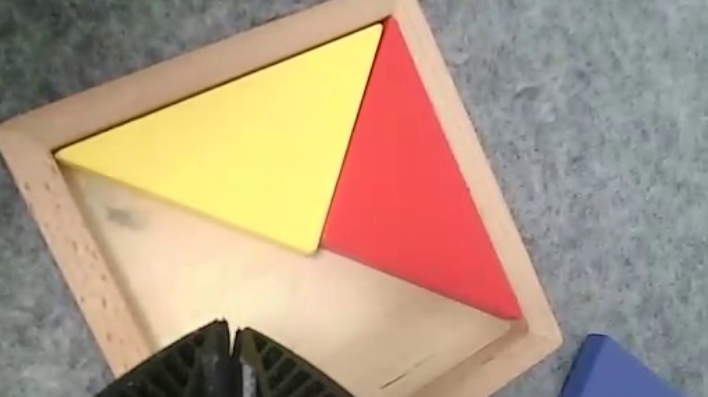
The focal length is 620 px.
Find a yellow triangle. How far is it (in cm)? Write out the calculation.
Location: (246, 153)
Endpoints: (217, 88), (278, 241)
Apparent size = √((278 - 217)² + (241 - 88)²) = 165 px
Real size ≈ 4.3 cm
Depth = focal length × real size / apparent size = 620 × 4.3 / 165 = 16.2 cm
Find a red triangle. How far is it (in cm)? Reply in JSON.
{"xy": [404, 218], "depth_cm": 17.6}
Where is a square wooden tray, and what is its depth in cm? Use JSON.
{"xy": [99, 250], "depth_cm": 15.3}
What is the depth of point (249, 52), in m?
0.168
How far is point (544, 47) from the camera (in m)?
0.208
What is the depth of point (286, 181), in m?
0.164
